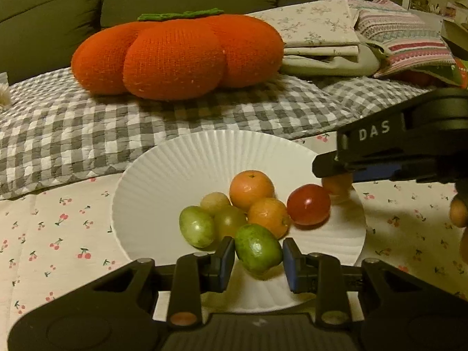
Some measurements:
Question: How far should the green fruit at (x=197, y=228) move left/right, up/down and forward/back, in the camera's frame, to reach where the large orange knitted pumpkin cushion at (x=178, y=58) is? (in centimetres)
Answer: 4.6 centimetres to the left; 17.2 centimetres up; 7.9 centimetres forward

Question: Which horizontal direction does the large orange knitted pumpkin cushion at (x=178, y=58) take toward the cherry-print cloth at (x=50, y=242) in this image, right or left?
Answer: left

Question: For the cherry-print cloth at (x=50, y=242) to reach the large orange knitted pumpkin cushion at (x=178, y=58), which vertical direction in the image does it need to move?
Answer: up

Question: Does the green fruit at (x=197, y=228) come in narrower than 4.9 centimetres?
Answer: yes

